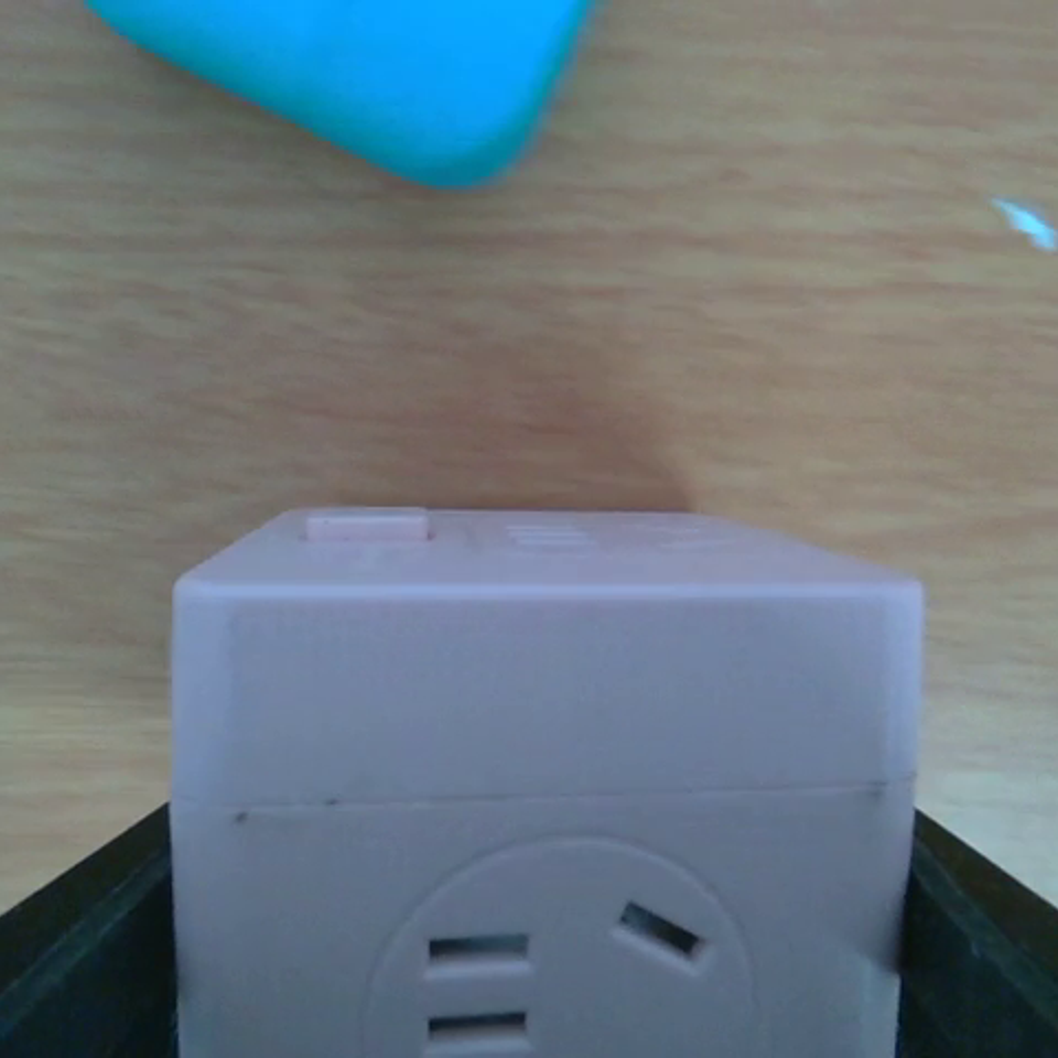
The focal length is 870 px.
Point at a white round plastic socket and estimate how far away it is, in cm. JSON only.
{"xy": [569, 946], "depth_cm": 6.2}
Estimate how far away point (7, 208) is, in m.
0.122
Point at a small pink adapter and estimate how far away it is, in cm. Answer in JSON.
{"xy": [534, 783], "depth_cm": 6.1}
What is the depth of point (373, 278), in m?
0.122
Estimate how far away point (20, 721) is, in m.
0.130
